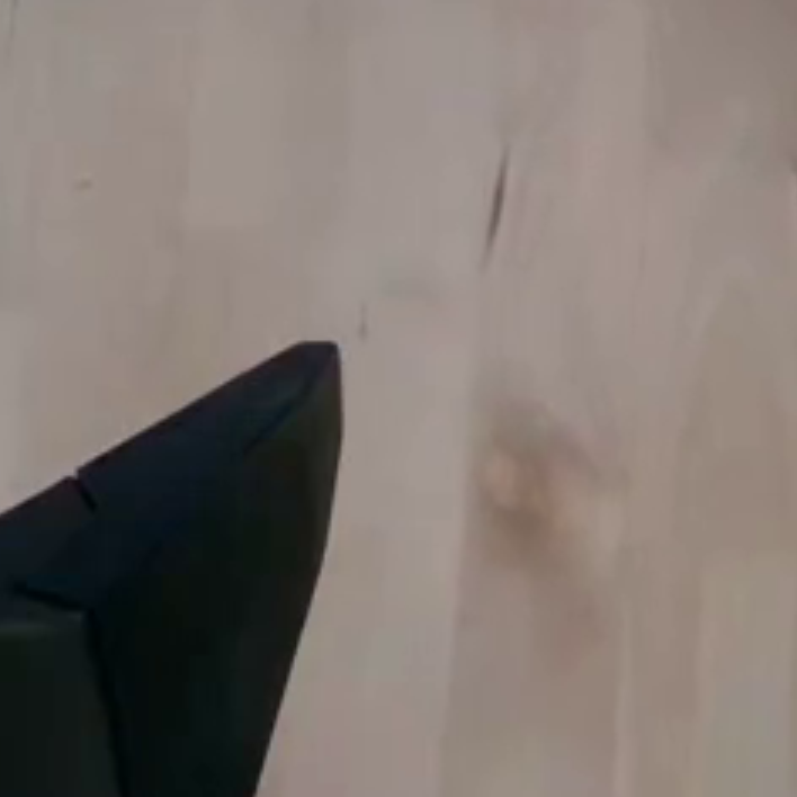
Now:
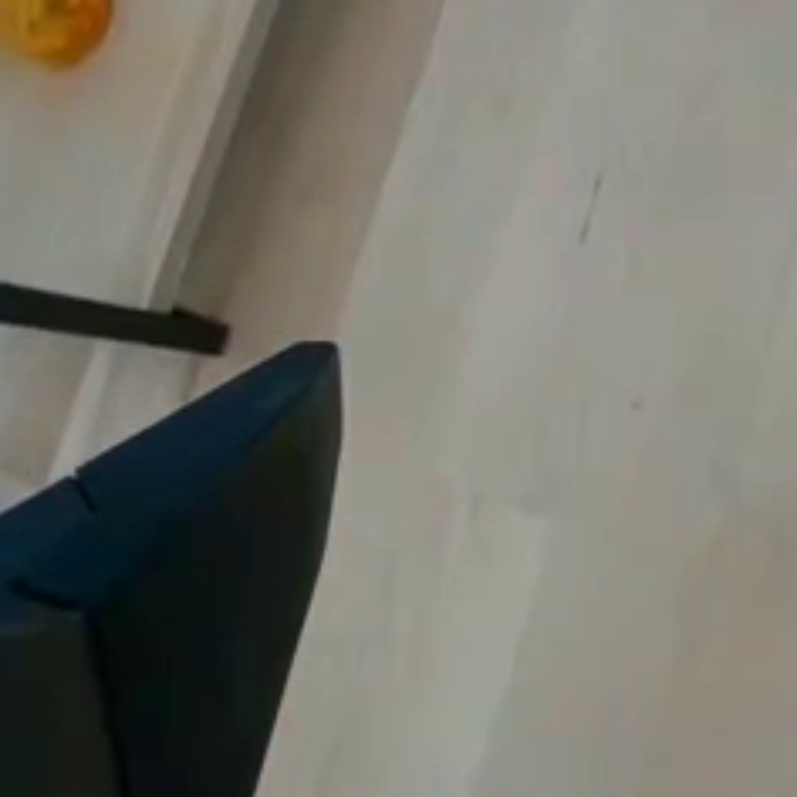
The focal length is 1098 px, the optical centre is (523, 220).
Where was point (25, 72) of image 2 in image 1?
out of view
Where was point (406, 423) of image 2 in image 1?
out of view
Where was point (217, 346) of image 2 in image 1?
out of view
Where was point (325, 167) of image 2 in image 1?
out of view
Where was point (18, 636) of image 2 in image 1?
on the gripper
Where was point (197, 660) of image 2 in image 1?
on the gripper
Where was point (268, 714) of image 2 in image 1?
on the gripper
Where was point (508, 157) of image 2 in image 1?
out of view
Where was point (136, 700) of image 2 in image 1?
on the gripper
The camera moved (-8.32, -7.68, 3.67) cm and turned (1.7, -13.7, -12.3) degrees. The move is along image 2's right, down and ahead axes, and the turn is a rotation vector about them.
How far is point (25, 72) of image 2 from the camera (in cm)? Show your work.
Same point in image 1: out of view, so can't triangulate
Estimated depth ~ 38.2 cm
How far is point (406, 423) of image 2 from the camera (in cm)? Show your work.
Same point in image 1: out of view, so can't triangulate
Estimated depth ~ 35.4 cm
